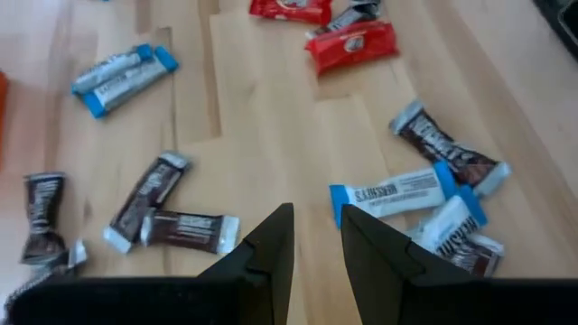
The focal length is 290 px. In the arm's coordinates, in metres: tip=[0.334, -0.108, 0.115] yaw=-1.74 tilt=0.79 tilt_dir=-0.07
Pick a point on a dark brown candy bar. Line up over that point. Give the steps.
Dark brown candy bar: pixel (157, 183)
Spot straight below the gripper: (322, 258)
Error right in the picture ≈ -0.136 m
Error up in the picture ≈ 0.062 m
Picture right, in the arm's axes = (cos(yaw), sin(yaw)) = (cos(-1.74), sin(-1.74)) = (-0.168, -0.986)
Picture up, in the arm's axes = (-sin(yaw), cos(yaw)) = (0.986, -0.168)
Move = error right × picture right + error up × picture up = -0.136 × (-0.168, -0.986) + 0.062 × (0.986, -0.168) = (0.084, 0.124) m
Goal = tip + move = (0.334, -0.108) + (0.084, 0.124) = (0.418, 0.016) m
Distance to move = √(0.084² + 0.124²) = 0.150 m
Already lined up (within 0.02 m)? 0.150 ≥ 0.02, so no
